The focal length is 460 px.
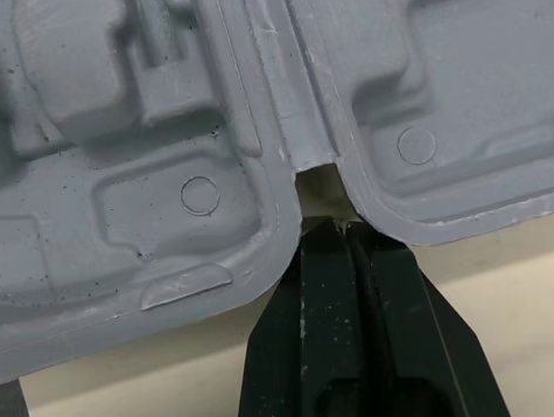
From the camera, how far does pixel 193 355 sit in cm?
9.7

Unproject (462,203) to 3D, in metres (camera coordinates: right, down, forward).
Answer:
(0.035, -0.001, 0.083)

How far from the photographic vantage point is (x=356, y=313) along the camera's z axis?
0.07m

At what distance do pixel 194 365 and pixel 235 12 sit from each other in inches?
2.76

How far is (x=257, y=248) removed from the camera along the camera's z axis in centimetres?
7.6

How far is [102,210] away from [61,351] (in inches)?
1.12

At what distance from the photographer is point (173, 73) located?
8.7 centimetres

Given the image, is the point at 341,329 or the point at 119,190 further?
the point at 119,190

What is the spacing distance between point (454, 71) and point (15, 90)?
0.294 ft

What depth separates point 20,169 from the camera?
0.305 feet

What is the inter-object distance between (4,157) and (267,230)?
5.5cm

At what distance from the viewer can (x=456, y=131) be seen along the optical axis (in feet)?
0.30

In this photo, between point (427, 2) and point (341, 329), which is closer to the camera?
point (341, 329)

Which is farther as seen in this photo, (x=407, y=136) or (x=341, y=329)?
(x=407, y=136)

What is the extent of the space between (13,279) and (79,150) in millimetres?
28

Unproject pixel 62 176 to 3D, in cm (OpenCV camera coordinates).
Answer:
(-4.3, -0.6, 9.3)

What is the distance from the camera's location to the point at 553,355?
3.79 inches

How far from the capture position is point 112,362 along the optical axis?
9.8cm

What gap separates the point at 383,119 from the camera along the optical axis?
92 mm

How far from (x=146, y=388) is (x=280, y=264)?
45 millimetres

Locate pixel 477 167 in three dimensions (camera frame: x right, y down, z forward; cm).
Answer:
(4.1, -0.8, 9.1)
